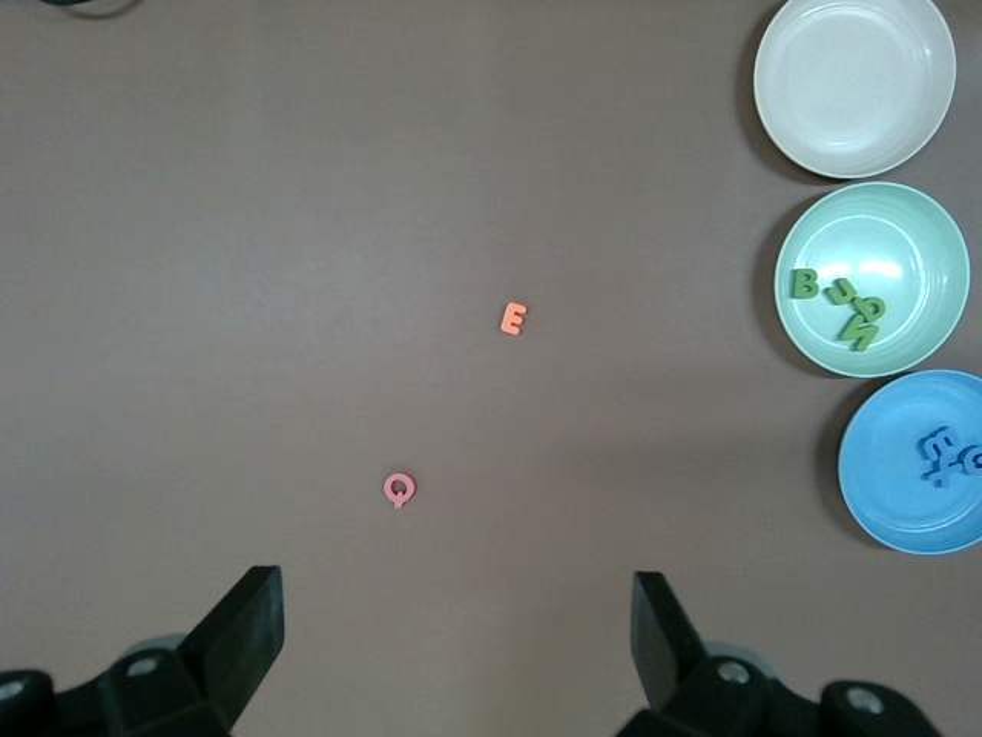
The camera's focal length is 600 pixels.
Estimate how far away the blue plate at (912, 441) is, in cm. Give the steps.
True size ≈ 19.1 cm
Edges: (910, 375), (910, 551)
Size in the image = 551 − 375 = 176 px
Distance = focal length × true size / size in the image = 600 × 19.1 / 176 = 65.1 cm
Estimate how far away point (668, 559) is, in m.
0.658
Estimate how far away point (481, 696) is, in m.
0.678
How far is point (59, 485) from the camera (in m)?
0.665
